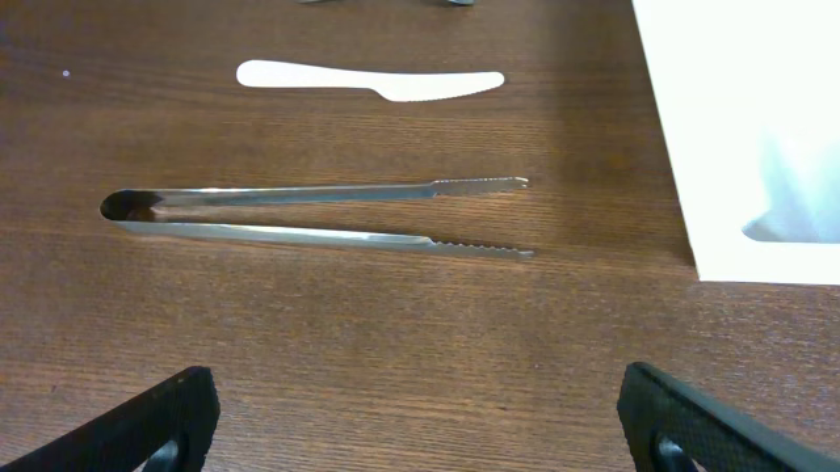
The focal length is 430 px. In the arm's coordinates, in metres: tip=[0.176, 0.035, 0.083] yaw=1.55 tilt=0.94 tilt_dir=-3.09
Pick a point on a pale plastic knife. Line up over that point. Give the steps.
Pale plastic knife: pixel (403, 87)
Where the gripper would land: (440, 420)
Gap right in the picture: about -0.020 m
Gap up in the picture: about 0.193 m
Picture right, in the arm's axes = (cos(yaw), sin(yaw)) = (cos(1.55), sin(1.55)) = (0.021, 1.000)
Picture up, in the arm's axes = (-sin(yaw), cos(yaw)) = (-1.000, 0.021)
Move = gap right * picture right + gap up * picture up = -0.020 * (0.021, 1.000) + 0.193 * (-1.000, 0.021) = (-0.193, -0.016) m
Target = tip + move = (0.176, 0.035) + (-0.193, -0.016) = (-0.017, 0.019) m
Length of the move = sqrt((-0.193)^2 + (-0.016)^2) = 0.194 m
Lined up to begin with (within 0.02 m)? 0.194 >= 0.02, so no
